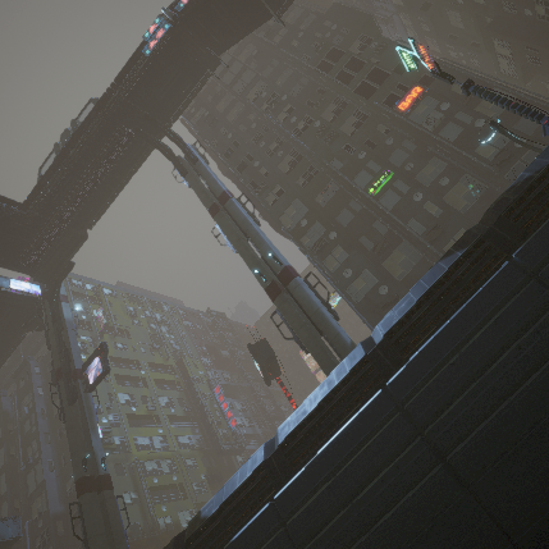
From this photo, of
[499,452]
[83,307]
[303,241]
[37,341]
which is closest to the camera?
[499,452]

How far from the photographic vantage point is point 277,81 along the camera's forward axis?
136 ft

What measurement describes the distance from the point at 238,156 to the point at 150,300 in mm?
42762

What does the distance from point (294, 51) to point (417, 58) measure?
78.3ft

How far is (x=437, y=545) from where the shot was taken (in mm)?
12261

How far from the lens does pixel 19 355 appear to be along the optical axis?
5661 cm

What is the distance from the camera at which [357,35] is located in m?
36.1

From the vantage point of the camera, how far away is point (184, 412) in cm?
5762

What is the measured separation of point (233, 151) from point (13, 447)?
40.7 meters

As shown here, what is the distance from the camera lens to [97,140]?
3298cm

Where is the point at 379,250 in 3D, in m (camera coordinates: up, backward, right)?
(1.78, -28.14, 7.37)

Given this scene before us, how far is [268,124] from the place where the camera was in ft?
131

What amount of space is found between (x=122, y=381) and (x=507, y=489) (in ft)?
164

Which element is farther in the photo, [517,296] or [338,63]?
[338,63]

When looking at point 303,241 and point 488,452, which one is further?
point 303,241

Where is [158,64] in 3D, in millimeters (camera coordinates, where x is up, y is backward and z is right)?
(16444, -31286, -9024)

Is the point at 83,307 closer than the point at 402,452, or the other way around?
the point at 402,452

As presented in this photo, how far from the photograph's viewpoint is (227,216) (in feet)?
95.3

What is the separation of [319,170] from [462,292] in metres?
22.4

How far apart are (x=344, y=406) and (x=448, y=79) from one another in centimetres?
1486

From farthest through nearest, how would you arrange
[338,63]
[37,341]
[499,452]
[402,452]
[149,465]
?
[37,341]
[149,465]
[338,63]
[402,452]
[499,452]

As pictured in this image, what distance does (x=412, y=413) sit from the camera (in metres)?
13.4

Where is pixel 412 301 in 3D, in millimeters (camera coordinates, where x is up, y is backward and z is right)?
(-950, -15069, 5167)
